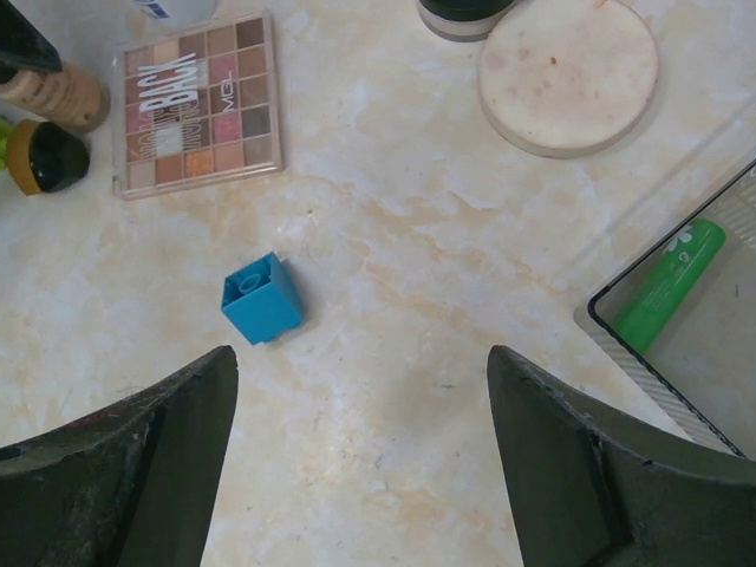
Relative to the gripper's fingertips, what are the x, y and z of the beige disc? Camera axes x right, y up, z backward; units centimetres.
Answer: [10.2, 13.7, -10.9]
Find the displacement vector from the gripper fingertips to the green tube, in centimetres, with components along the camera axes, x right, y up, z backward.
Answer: [14.5, 3.8, -7.6]
